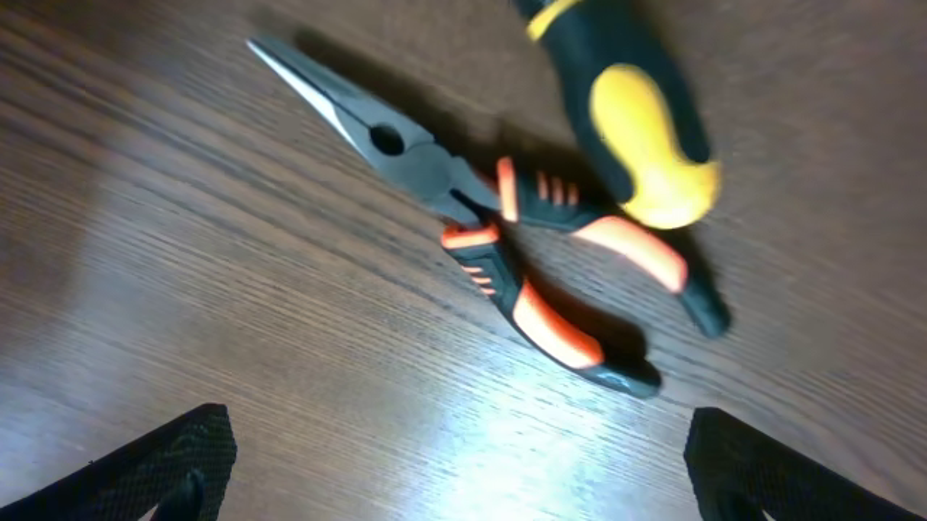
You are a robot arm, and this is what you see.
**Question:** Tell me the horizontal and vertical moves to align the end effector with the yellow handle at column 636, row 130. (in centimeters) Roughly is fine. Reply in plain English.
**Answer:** 4 cm to the right and 5 cm up, then it's aligned.

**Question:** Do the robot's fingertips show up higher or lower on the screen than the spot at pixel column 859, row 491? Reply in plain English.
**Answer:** The robot's fingertips are higher in the picture.

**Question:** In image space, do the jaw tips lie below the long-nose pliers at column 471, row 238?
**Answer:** Yep.

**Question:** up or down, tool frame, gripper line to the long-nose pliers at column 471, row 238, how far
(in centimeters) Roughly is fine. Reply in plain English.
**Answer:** About 2 cm up.

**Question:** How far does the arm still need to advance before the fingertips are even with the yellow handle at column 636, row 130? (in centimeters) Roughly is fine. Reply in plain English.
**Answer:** Roughly 4 cm.

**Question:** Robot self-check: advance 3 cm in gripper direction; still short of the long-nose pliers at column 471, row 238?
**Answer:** yep

